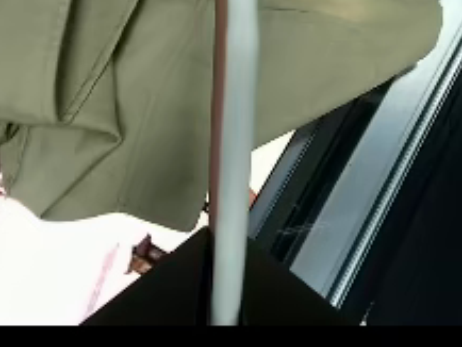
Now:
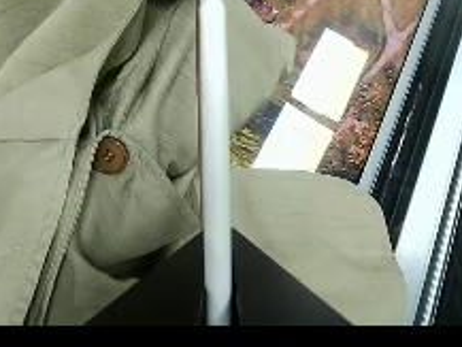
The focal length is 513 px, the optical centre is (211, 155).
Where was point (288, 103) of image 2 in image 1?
out of view
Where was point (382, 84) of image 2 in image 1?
out of view
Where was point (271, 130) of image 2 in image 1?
out of view
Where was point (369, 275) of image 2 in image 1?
[402, 8]
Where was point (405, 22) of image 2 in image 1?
out of view
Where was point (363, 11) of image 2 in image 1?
out of view
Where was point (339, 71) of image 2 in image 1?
out of view
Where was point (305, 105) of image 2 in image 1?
out of view
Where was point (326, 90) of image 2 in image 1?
out of view
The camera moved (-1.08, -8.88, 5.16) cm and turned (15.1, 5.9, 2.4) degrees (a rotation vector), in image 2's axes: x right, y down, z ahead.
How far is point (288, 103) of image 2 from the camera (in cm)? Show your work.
In image 1: out of view, so can't triangulate
Depth ~ 36.3 cm
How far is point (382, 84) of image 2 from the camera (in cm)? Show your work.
In image 1: out of view, so can't triangulate
Depth ~ 38.4 cm
